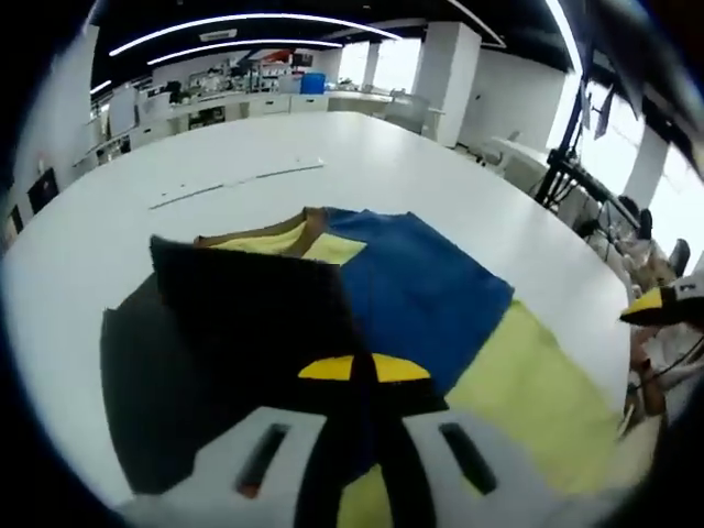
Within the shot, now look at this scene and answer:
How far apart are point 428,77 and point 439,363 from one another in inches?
177.44

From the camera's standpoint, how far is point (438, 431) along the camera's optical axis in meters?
0.050

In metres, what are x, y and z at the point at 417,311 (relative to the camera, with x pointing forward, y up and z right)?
(0.167, -0.039, 0.042)

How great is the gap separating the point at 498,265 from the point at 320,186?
0.814ft

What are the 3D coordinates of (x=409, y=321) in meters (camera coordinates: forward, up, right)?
(0.159, -0.045, 0.035)

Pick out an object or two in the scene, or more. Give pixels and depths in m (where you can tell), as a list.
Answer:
- pale yellow panel [529, 397]: 0.117 m
- white table [132, 232]
- blue panel [425, 292]: 0.182 m

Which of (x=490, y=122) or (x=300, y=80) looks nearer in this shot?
(x=300, y=80)

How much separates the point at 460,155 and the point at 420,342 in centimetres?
61.3

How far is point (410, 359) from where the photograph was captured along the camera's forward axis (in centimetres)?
13.8

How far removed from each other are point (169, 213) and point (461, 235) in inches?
14.70

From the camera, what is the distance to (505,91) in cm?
280.3

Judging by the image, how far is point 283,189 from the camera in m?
0.287

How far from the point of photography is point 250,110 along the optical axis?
1.618 meters

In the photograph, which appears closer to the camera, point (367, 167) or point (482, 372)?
point (482, 372)

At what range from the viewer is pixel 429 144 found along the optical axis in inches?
23.76

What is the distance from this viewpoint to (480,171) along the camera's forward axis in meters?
0.512

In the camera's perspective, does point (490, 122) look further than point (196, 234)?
Yes

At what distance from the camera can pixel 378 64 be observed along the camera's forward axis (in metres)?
3.987
